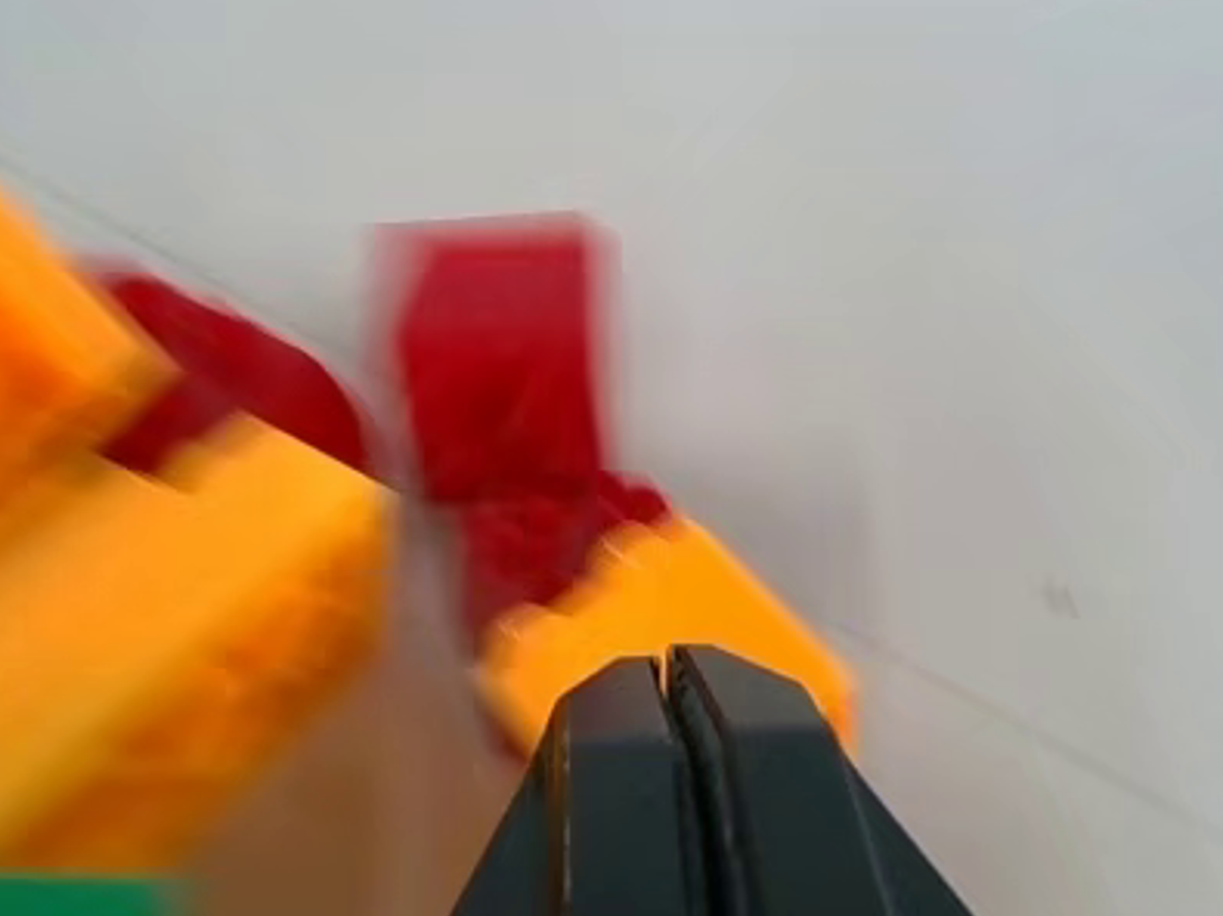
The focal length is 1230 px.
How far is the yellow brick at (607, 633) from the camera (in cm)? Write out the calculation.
True span ≈ 3.5 cm
Opposite edges: (490, 635), (815, 632)
Apparent span = √((815 − 490)² + (635 − 632)²) = 325 px
Depth = focal length × true span ÷ apparent span = 1230 × 3.5 ÷ 325 = 13.2 cm
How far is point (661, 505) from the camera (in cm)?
14.9
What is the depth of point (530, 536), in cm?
14.7
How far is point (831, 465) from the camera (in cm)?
17.8
